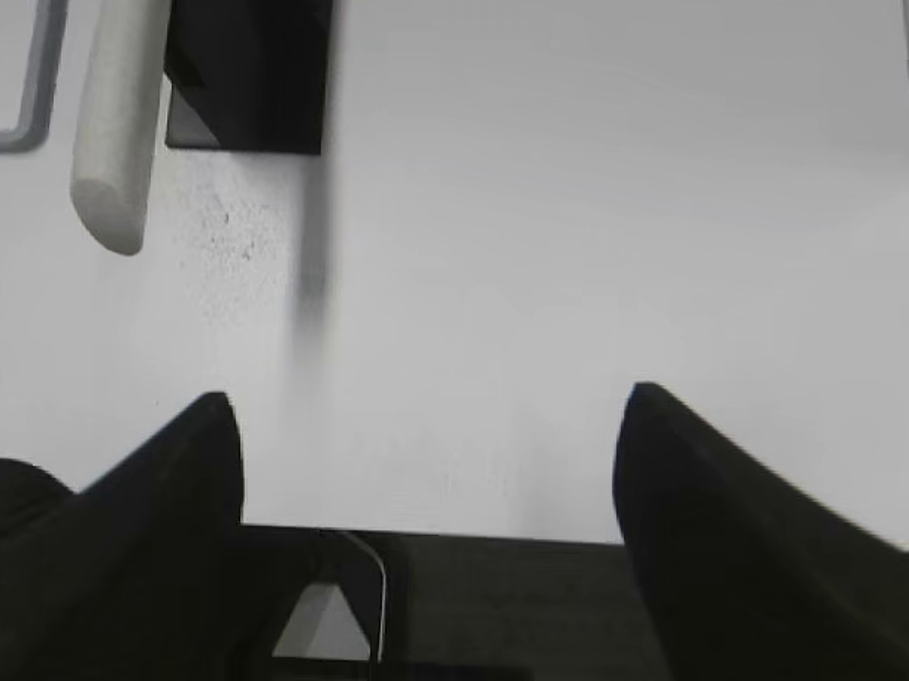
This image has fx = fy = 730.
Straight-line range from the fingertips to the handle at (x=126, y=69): 17.0 cm.
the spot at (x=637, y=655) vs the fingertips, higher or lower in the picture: Lower.
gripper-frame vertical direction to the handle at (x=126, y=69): Up.
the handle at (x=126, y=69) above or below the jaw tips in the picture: Above.
